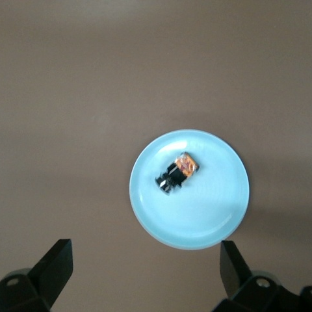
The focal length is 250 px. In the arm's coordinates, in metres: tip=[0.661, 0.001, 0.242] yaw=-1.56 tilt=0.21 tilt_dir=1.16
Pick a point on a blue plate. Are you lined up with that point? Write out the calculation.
Blue plate: at (212, 224)
Where the gripper would land: (184, 196)
Offset right in the picture ~ 0.043 m
Offset up in the picture ~ -0.044 m
Picture right, in the arm's axes = (cos(yaw), sin(yaw)) = (cos(-1.56), sin(-1.56)) = (0.011, -1.000)
Picture up, in the arm's axes = (-sin(yaw), cos(yaw)) = (1.000, 0.011)
Move = offset right * picture right + offset up * picture up = 0.043 * (0.011, -1.000) + (-0.044) * (1.000, 0.011) = (-0.044, -0.043) m
Goal = tip + move = (0.661, 0.001) + (-0.044, -0.043) = (0.617, -0.042) m
Distance to move = sqrt((-0.044)**2 + (-0.043)**2) = 0.062 m
Lined up (within 0.02 m)? 0.062 >= 0.02, so no
